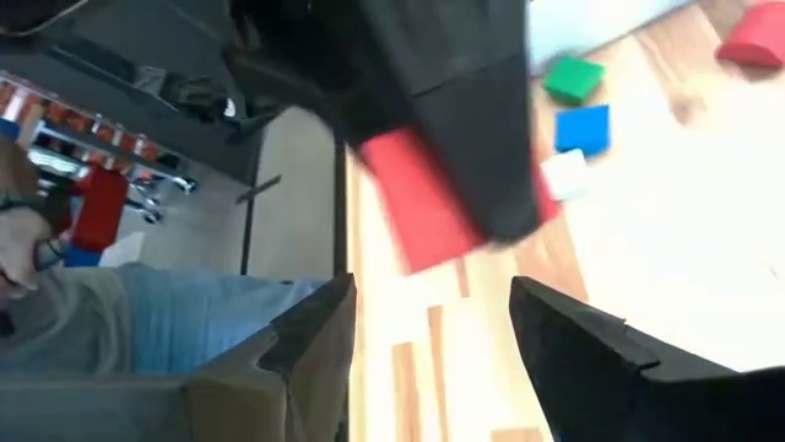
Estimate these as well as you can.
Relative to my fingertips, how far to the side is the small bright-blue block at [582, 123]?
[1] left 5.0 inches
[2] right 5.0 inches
[2] right 5.0 inches
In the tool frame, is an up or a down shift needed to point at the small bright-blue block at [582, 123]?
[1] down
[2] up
[2] up
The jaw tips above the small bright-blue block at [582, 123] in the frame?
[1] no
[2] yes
[1] no
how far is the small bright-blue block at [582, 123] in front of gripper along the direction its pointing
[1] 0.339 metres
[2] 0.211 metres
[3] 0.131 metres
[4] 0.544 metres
[2] 0.211 metres
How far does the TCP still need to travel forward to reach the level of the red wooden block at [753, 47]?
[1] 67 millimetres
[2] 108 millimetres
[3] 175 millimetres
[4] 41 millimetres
[3] 175 millimetres
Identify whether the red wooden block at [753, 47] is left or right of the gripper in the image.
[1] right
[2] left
[1] right
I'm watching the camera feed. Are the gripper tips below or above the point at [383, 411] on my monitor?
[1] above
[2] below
[1] above
